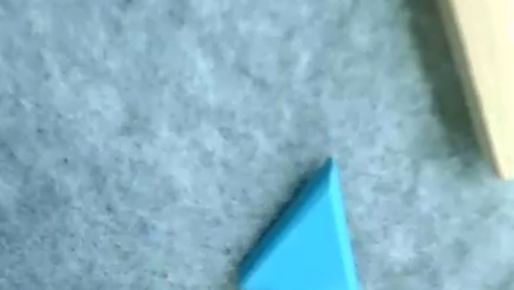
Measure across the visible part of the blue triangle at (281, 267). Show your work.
Actual size: about 2.4 cm
Opposite edges: (241, 275), (352, 255)
Size in pixels = sqrt((352 - 241)^2 + (275 - 255)^2) = 113 px
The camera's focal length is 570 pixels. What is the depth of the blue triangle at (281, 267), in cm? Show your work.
Depth = focal length * actual size / size in pixels = 570 * 2.4 / 113 = 12.1 cm
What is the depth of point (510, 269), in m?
0.12
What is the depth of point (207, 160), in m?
0.12
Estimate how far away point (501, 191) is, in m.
0.11
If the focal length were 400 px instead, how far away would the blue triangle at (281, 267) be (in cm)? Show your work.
Depth = focal length * actual size / size in pixels = 400 * 2.4 / 113 = 8.5 cm
